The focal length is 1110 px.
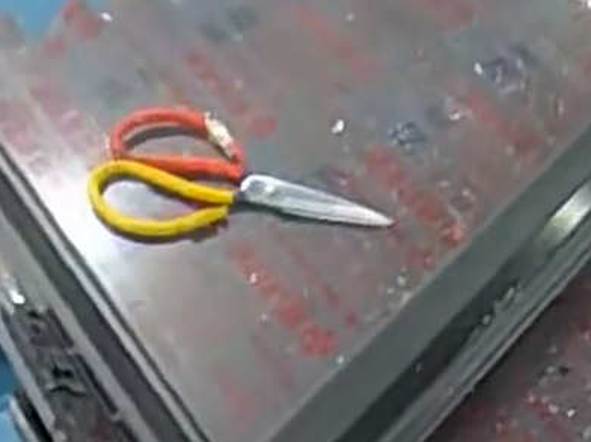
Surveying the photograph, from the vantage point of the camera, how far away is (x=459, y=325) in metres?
0.706

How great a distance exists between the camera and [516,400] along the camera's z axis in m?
0.697

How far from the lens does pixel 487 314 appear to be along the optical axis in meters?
0.714

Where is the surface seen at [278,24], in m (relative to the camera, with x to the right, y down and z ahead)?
(-0.014, -0.165, 0.931)

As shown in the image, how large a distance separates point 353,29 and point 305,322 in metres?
0.316

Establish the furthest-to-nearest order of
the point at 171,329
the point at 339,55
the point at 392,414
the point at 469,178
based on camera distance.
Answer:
the point at 339,55 > the point at 469,178 > the point at 171,329 > the point at 392,414

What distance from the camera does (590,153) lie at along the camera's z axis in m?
0.784

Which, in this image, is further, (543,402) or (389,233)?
(389,233)

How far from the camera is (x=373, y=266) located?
0.778 m

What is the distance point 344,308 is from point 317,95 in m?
0.218

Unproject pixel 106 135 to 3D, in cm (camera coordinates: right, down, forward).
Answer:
(-14.3, -6.5, 85.4)

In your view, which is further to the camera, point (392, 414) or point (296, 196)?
point (296, 196)

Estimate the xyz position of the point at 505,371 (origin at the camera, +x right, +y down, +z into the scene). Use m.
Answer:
(0.135, 0.097, 0.706)

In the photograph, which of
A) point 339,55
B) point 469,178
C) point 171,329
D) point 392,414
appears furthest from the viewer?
point 339,55

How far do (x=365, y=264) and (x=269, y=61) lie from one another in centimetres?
23.2

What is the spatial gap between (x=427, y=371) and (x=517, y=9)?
15.10 inches

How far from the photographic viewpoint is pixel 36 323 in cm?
104.0

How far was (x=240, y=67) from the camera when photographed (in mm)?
914

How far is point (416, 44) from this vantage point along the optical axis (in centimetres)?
90.7

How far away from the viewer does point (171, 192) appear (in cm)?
80.9

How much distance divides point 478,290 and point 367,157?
6.58 inches

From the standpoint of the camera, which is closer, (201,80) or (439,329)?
(439,329)

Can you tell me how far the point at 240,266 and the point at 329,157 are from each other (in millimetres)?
117
